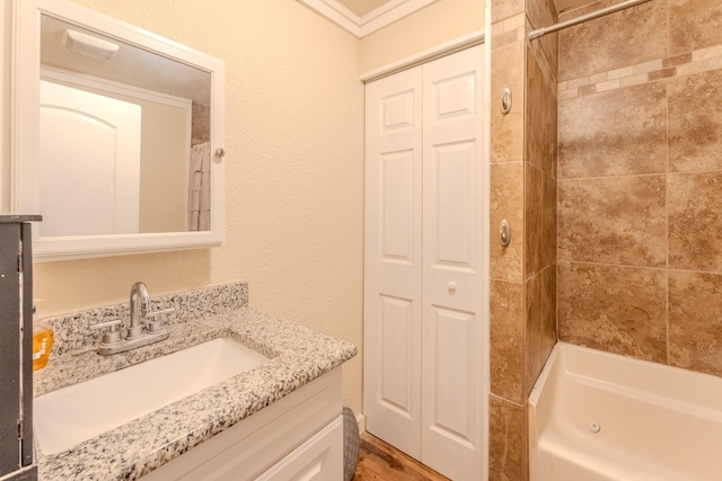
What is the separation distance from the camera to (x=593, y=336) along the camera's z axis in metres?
1.74

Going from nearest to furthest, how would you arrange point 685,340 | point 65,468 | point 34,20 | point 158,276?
point 65,468 → point 34,20 → point 158,276 → point 685,340

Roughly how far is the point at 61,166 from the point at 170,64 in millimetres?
442

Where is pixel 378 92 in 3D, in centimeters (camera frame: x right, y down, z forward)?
(10, -82, 180)

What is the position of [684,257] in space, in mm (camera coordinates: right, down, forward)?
(1477, 77, 1494)

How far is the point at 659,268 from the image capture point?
5.11 ft

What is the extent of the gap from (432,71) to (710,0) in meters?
1.19

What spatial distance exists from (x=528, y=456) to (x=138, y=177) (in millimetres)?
1715

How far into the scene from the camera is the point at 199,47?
1163 mm

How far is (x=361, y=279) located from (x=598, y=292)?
4.14 ft

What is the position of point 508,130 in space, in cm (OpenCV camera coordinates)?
(58, -43, 128)

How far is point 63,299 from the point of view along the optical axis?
2.94 ft

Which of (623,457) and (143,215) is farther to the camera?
(623,457)

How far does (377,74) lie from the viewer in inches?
69.8

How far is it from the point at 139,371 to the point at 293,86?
1251mm

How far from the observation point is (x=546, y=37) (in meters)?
1.59

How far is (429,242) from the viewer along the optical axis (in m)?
1.63

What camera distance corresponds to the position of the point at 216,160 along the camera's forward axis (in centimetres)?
113

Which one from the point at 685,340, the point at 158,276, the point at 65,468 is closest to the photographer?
the point at 65,468

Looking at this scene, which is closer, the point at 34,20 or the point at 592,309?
the point at 34,20

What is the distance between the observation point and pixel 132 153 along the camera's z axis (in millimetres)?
964

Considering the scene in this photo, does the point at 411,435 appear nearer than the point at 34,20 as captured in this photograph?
No

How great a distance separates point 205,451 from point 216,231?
699mm
